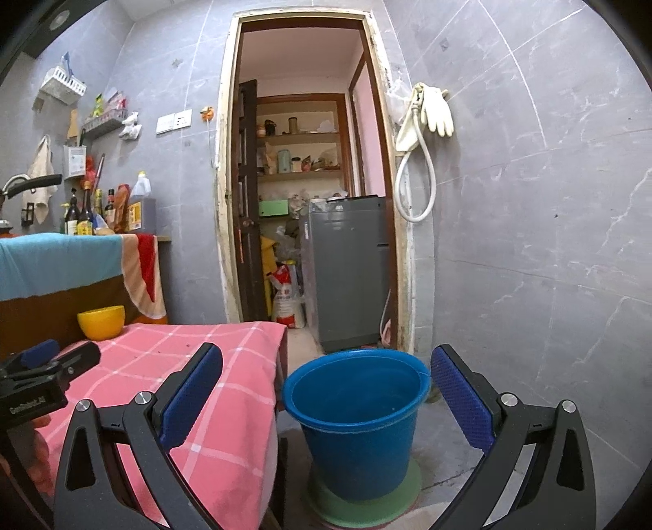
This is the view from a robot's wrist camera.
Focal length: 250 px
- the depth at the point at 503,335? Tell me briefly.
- I'd say 57.4 centimetres.
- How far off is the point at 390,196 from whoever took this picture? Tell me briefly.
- Its depth is about 102.3 centimetres.
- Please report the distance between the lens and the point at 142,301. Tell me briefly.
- Depth: 64.1 centimetres.
